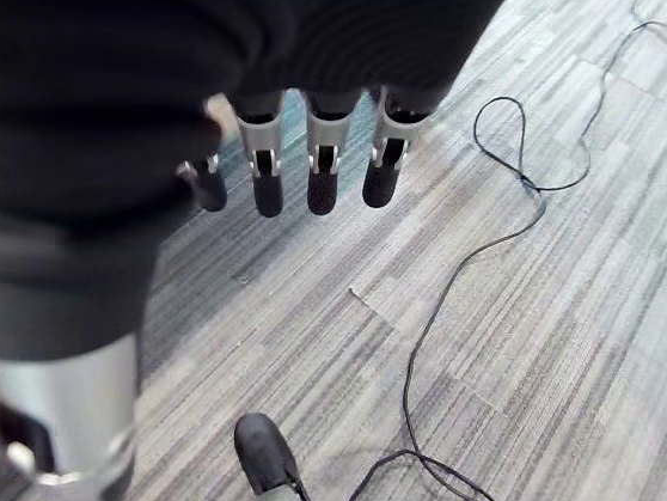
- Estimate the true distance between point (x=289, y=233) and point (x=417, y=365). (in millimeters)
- Roughly 349 mm
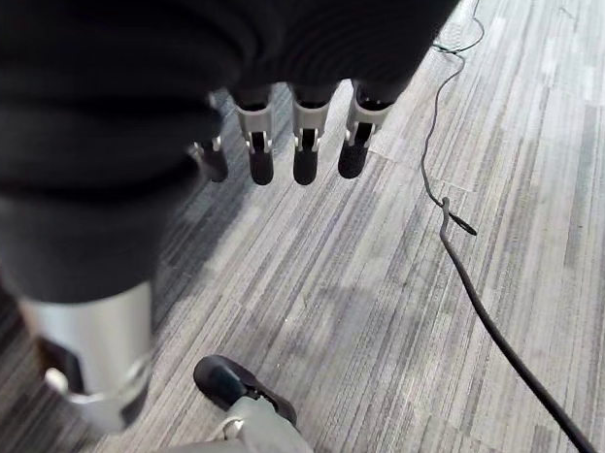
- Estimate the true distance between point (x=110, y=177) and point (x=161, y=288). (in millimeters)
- Roughly 608 mm
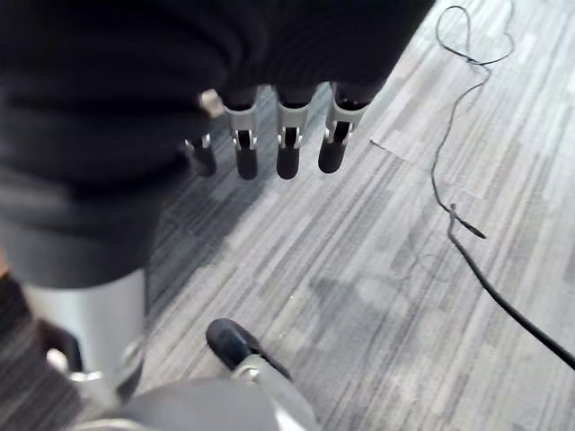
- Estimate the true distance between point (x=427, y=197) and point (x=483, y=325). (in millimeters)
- Roughly 308 mm
